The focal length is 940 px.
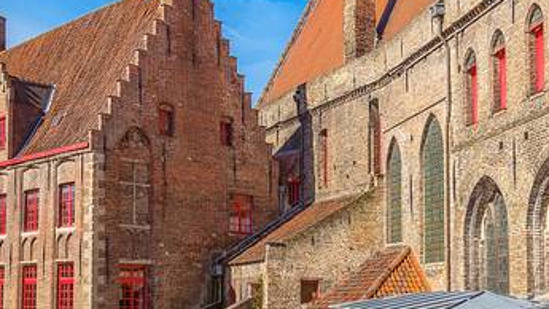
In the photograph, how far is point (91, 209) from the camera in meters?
24.1

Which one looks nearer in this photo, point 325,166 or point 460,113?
point 460,113

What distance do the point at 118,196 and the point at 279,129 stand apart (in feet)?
27.2

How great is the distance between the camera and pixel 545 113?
1562cm

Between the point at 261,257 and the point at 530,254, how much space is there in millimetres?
8825

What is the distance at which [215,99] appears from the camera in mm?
27316

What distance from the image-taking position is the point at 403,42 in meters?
22.5

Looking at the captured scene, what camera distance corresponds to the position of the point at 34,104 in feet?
93.0

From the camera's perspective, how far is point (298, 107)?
97.7 ft

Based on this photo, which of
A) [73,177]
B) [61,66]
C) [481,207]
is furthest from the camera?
[61,66]

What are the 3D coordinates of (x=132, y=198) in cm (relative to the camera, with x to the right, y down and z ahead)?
(-370, 115, 2490)

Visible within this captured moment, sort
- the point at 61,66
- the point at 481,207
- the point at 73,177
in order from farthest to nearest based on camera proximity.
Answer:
the point at 61,66 → the point at 73,177 → the point at 481,207

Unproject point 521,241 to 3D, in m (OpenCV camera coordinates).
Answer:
(4.34, 1.53, 16.28)

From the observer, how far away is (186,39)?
87.5ft

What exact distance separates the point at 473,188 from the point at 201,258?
990 cm

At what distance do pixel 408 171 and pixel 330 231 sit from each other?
2.43 metres

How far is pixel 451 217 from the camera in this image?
64.1 ft

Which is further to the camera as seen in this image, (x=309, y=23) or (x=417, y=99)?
(x=309, y=23)

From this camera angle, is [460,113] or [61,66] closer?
[460,113]

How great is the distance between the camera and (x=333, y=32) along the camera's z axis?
31.3 meters

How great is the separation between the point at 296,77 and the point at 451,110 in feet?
43.6

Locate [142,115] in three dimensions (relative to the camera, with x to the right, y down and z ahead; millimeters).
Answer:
(-3514, -1042, 25371)

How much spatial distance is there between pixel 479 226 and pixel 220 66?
11157 millimetres
